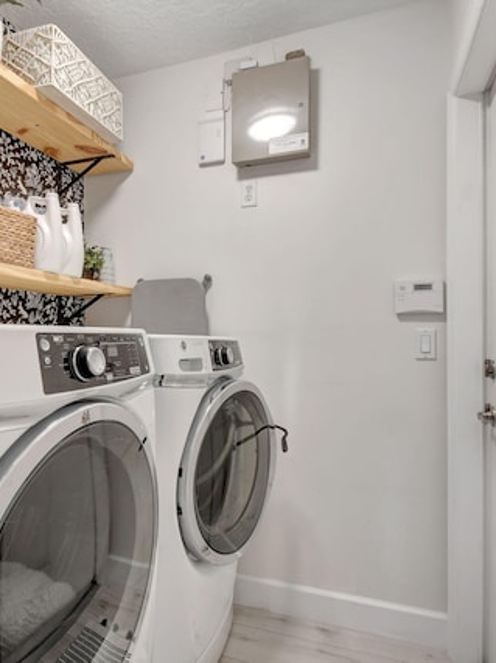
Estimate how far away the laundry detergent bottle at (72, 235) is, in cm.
169.6
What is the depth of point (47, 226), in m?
1.60
